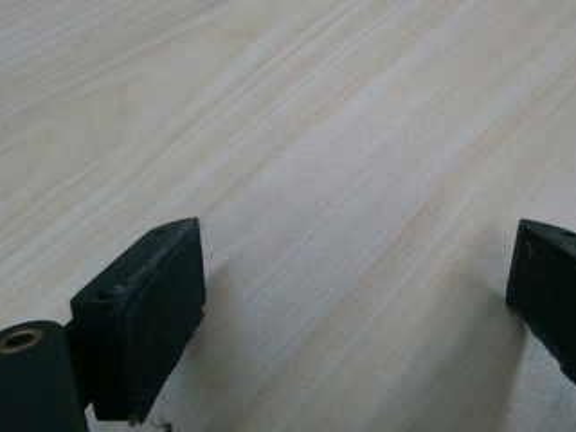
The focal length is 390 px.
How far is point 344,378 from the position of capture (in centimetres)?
10.0

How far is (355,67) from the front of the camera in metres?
0.147

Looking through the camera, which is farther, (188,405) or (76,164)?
(76,164)

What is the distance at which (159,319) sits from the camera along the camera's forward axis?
0.074 m

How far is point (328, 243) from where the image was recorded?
11.7cm

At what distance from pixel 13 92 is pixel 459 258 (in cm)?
16.8

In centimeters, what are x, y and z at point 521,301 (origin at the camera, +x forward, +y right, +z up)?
(8.8, 5.5, -2.0)

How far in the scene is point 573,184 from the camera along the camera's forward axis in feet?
0.390

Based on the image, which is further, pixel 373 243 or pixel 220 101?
pixel 220 101

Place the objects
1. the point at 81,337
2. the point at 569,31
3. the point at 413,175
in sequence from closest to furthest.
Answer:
the point at 81,337 < the point at 413,175 < the point at 569,31

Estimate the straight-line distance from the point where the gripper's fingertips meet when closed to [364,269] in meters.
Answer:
0.008

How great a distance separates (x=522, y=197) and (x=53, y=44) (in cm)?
18.5

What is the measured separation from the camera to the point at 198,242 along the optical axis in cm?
9.2

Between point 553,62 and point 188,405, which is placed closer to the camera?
point 188,405

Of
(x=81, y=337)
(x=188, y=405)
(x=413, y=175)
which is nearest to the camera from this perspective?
(x=81, y=337)

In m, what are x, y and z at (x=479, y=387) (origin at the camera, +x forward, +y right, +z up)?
(0.096, 0.049, -0.044)

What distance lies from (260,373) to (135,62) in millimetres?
125

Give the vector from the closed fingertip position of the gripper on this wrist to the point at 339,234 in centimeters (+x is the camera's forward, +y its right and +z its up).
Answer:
(0.5, -0.4, 0.2)

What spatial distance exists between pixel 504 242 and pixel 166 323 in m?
0.096

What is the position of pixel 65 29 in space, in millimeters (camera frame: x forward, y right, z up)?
(167, -90, 76)

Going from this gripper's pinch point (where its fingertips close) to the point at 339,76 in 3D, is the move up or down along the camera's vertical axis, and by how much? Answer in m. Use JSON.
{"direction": "up", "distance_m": 0.060}

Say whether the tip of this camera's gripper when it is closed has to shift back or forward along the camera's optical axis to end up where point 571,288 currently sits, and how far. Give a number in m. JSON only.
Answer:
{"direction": "back", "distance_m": 0.042}

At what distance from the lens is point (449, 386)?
0.319 feet

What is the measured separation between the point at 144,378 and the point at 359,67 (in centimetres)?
12.6

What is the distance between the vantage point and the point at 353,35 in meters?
0.155

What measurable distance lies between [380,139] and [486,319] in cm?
6.6

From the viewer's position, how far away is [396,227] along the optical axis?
11.7 centimetres
